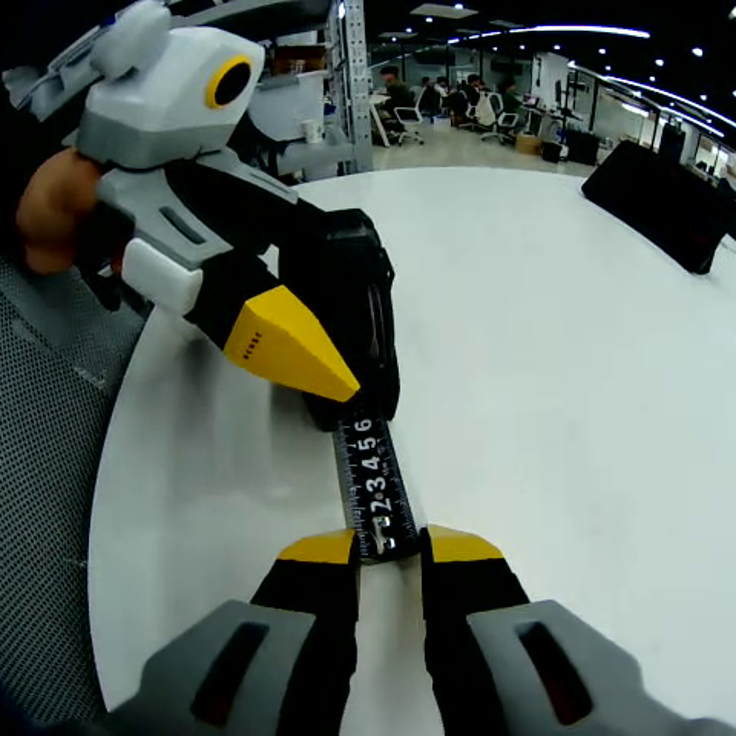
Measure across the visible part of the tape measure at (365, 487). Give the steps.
Actual span ≈ 2.4 cm
Edge pixels: (343, 494), (400, 478)
Span in the image = √((400 − 343)² + (494 − 478)²) = 59 px
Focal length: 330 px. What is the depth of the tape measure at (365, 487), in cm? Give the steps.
Distance from the camera = focal length × actual span / span in the image = 330 × 2.4 / 59 = 13.4 cm
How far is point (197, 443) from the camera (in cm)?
15.6
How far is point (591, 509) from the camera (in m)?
0.119
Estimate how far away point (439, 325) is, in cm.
19.9
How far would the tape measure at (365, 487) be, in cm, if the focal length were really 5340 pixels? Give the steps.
Distance from the camera = focal length × actual span / span in the image = 5340 × 2.4 / 59 = 217.2 cm
